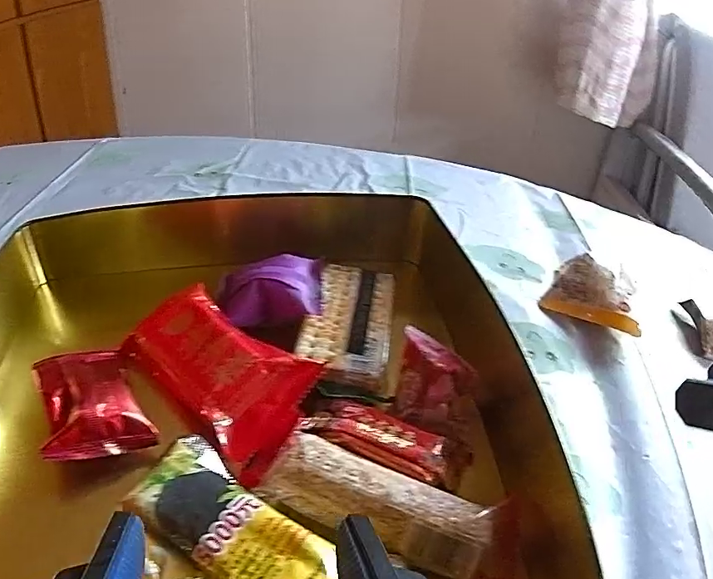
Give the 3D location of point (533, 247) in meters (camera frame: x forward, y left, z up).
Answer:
(0.410, -0.148, 0.039)

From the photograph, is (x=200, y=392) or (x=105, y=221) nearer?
(x=200, y=392)

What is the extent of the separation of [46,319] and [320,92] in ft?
3.911

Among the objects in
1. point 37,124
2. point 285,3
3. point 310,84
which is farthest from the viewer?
point 310,84

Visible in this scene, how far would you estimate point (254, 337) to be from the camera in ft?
0.918

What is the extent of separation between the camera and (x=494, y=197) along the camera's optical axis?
47.9cm

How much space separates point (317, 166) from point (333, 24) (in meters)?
0.930

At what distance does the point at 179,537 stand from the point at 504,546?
121 mm

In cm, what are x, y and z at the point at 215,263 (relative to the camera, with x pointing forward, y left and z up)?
(33.5, 9.3, 1.8)

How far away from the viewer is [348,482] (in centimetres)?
18.1

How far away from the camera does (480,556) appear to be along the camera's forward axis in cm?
16.4

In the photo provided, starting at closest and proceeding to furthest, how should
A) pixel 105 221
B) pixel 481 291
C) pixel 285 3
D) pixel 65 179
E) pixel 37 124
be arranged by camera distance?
1. pixel 481 291
2. pixel 105 221
3. pixel 65 179
4. pixel 37 124
5. pixel 285 3

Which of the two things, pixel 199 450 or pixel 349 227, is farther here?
pixel 349 227

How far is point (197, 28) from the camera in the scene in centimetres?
122.5

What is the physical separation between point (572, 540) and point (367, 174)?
1.252 ft

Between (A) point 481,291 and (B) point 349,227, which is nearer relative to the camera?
(A) point 481,291

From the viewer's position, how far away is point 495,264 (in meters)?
0.374

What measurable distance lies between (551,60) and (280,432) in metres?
1.330

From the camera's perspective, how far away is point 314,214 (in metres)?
0.330

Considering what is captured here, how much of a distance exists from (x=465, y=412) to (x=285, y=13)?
126.0cm

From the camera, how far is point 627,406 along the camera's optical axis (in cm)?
27.6

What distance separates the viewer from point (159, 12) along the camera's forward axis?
1.191 metres

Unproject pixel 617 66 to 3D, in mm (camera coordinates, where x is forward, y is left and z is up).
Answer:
(989, -621, 529)
